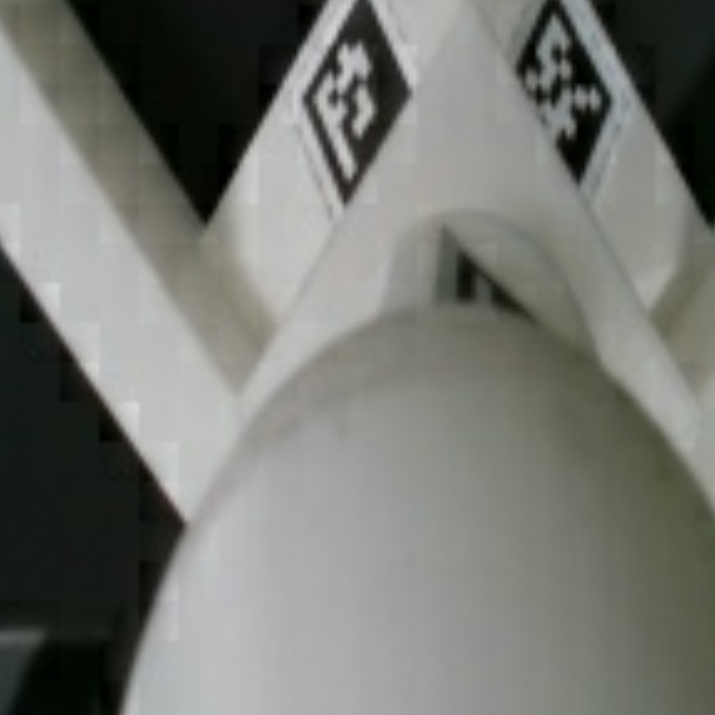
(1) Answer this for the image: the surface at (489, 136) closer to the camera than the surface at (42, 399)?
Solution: Yep.
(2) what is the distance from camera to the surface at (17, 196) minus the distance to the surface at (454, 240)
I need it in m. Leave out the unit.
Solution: 0.054
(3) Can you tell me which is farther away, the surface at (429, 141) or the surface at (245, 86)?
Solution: surface at (245, 86)
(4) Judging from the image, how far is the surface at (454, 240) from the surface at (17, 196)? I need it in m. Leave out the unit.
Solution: 0.102
